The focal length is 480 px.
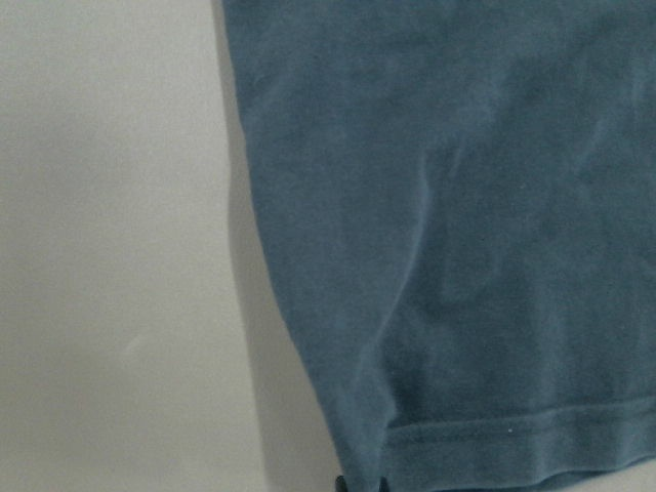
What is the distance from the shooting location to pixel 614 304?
180 millimetres

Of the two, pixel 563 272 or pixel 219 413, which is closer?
pixel 219 413

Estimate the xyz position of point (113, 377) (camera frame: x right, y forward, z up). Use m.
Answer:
(-0.069, 0.152, -0.041)

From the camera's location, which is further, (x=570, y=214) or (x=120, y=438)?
(x=570, y=214)

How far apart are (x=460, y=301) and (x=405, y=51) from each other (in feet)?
0.31

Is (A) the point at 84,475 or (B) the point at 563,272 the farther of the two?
(B) the point at 563,272

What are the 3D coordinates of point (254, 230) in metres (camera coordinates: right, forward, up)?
(-0.025, 0.162, 0.006)

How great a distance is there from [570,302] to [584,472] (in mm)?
62

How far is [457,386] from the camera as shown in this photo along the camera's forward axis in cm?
16.8

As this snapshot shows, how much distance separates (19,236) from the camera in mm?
153

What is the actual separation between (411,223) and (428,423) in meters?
0.07

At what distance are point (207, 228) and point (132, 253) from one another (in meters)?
0.03

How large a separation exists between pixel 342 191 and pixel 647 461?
15.4 cm

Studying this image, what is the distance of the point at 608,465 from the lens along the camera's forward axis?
0.569 feet

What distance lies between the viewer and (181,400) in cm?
15.4

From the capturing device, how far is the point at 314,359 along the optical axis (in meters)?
0.15

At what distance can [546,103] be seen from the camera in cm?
18.0

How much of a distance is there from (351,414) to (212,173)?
0.09 m

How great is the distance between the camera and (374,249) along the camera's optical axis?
164 millimetres

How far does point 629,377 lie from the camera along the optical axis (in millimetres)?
178

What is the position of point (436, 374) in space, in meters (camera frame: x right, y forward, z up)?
(0.038, 0.168, -0.044)
